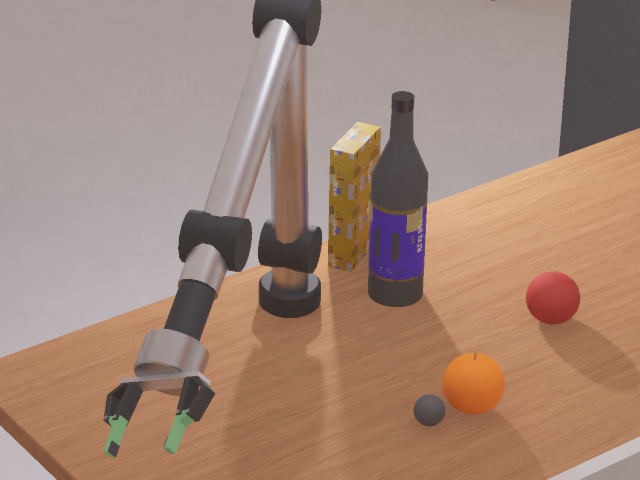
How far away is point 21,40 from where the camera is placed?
5.302 m

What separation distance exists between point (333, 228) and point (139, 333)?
31.9 cm

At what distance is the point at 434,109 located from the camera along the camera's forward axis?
196.71 inches

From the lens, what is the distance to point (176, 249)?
14.444 ft

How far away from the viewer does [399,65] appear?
520.7 centimetres

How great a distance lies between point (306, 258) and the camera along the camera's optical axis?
2755 millimetres

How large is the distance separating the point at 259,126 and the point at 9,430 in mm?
501

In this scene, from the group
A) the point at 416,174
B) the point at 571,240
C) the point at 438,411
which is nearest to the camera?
the point at 438,411

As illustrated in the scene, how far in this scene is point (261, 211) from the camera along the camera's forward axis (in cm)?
455.0

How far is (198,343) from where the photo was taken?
2364 millimetres

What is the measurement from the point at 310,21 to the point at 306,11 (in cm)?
2.0

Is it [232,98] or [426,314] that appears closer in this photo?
[426,314]

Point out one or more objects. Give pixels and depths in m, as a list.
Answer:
- ball [429, 410]: 2.566 m

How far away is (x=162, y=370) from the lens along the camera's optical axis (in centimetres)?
235.3

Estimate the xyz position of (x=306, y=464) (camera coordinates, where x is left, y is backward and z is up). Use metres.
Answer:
(0.016, -2.517, -0.272)

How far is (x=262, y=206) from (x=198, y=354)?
2.218 meters

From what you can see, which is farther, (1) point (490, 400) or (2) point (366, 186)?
(2) point (366, 186)

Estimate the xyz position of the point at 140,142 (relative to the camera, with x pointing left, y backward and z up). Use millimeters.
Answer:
(417, -4824, 226)
